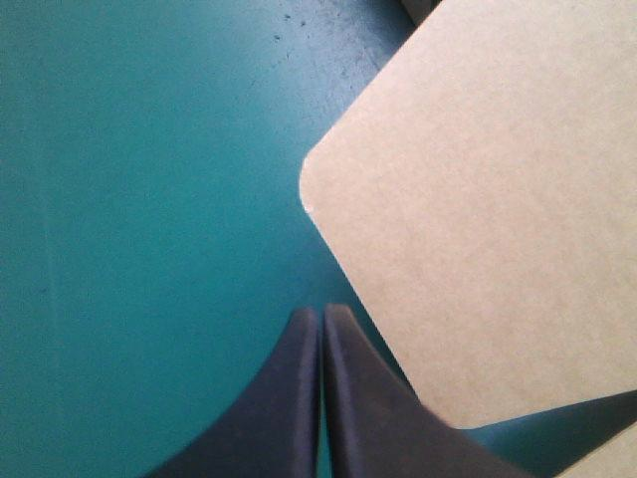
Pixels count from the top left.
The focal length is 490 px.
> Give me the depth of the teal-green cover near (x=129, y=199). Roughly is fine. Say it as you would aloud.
Two hundred eighty-seven millimetres
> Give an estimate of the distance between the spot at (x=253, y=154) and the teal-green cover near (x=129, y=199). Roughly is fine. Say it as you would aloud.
Seventy-eight millimetres
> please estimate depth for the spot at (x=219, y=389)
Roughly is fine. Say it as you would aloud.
Two hundred sixty-four millimetres
